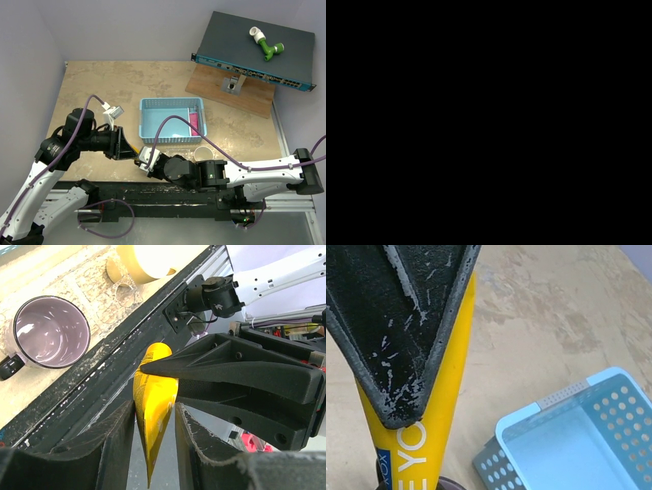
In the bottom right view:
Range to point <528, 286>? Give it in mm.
I'd say 627 millimeters.
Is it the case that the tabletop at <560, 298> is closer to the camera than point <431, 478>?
Nope
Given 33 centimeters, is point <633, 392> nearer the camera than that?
Nope
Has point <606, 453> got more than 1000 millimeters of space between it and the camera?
Nope
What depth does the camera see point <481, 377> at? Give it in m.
Somewhere near 0.489 meters.
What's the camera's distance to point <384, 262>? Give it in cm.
Depth: 9.0 centimeters.
